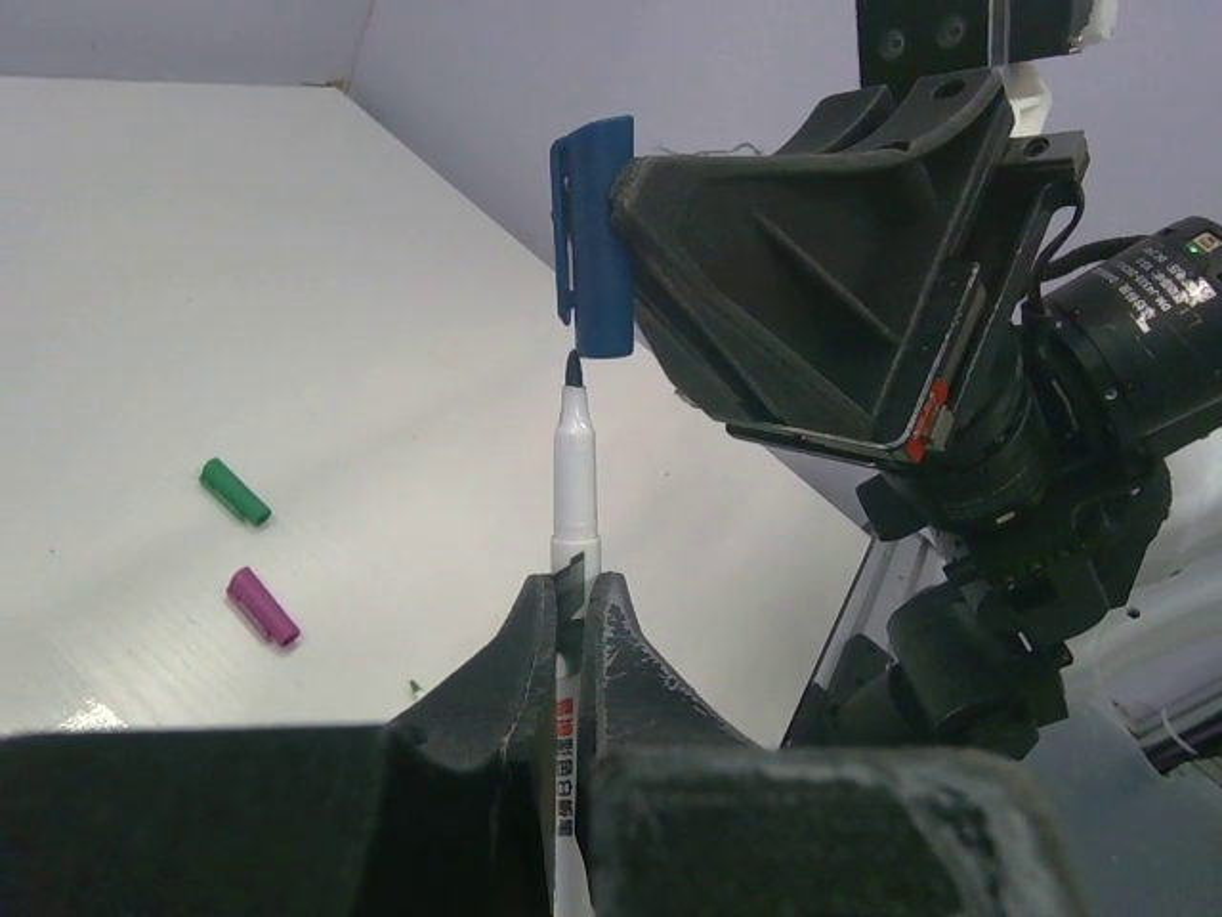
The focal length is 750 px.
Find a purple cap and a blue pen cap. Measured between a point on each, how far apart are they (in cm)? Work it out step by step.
Purple cap: at (249, 591), depth: about 34.3 cm
Blue pen cap: at (592, 157), depth: about 12.9 cm
Difference across the image: about 20.2 cm
Depth difference = 34.3 - 12.9 = 21.4 cm
Straight-line distance = sqrt(difference across the image^2 + depth difference^2) = sqrt(20.2^2 + 21.4^2) = 29.4 cm
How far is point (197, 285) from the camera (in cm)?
47.6
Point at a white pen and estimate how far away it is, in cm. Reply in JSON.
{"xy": [575, 472], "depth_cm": 14.1}
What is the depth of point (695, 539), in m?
0.546
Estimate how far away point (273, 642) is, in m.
0.341
